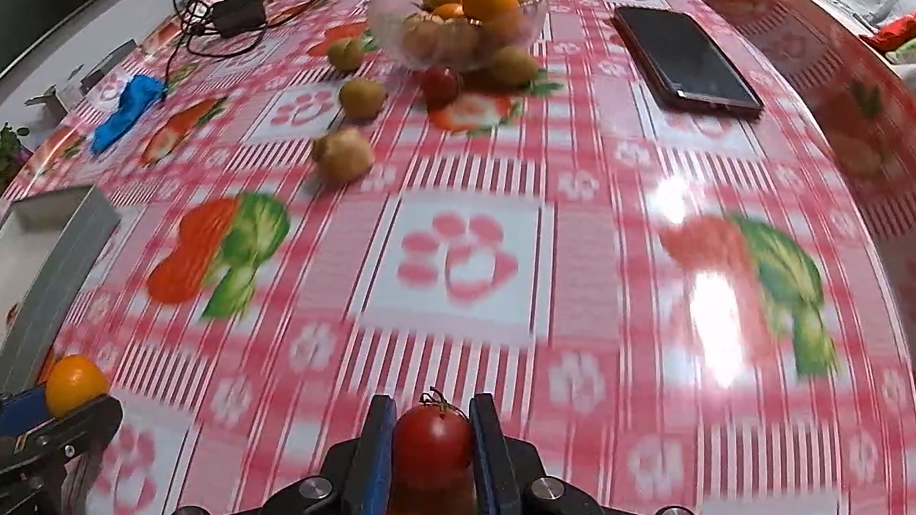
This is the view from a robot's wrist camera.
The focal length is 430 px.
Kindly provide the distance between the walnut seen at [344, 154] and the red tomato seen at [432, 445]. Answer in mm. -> 142 millimeters
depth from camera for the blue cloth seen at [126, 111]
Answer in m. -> 0.334 meters
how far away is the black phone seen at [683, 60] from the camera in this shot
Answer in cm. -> 21.8 centimeters
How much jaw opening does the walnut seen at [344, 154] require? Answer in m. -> 0.028 meters
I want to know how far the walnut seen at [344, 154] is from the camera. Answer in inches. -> 7.4 inches
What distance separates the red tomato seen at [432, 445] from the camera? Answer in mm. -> 103 millimeters
